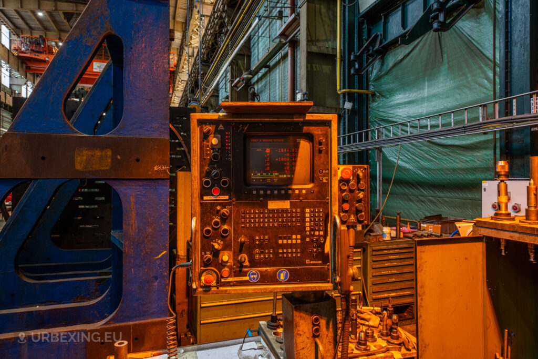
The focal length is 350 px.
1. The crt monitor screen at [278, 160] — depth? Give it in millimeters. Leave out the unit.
1395
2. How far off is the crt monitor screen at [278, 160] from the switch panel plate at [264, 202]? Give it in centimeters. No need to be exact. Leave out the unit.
18
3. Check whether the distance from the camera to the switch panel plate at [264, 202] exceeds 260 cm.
No.
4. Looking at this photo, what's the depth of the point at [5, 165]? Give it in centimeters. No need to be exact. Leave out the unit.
153
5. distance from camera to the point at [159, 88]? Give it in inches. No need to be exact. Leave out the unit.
68
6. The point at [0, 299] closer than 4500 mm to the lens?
Yes.
